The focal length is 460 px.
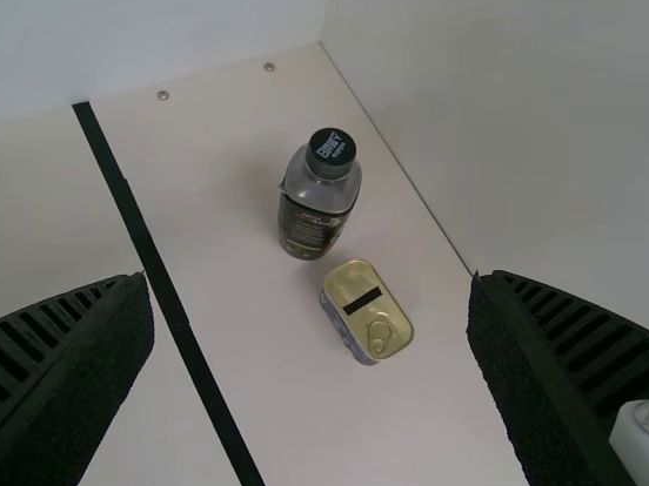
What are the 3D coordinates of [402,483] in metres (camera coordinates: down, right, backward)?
(0.227, 0.074, -0.426)

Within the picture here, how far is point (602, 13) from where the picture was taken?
0.307m

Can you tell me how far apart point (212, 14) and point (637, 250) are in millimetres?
489

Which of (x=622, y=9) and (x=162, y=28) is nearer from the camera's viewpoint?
(x=622, y=9)

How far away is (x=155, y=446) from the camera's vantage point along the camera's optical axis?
1.334ft

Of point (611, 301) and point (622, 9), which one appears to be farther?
point (611, 301)

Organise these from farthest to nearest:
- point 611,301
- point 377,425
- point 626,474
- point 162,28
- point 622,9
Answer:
point 162,28 > point 377,425 > point 611,301 > point 622,9 > point 626,474

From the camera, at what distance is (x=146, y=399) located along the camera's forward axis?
0.421 m

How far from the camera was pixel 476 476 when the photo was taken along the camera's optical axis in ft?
1.439

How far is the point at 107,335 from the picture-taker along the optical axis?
93 millimetres

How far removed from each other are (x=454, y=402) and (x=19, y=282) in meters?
0.443

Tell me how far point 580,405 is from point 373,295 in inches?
15.17

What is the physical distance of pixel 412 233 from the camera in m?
0.542

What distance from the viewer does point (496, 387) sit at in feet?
0.314

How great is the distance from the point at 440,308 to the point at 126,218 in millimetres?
350

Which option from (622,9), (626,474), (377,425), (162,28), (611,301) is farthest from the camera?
(162,28)

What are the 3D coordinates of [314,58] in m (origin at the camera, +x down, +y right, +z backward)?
(-0.250, -0.013, -0.631)

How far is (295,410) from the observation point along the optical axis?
1.436ft

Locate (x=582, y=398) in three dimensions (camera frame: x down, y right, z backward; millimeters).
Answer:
(24, 40, -68)

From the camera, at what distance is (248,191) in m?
0.529

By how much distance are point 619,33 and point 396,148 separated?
295mm

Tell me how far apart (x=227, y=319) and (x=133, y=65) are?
311 mm

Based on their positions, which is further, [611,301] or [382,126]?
[382,126]
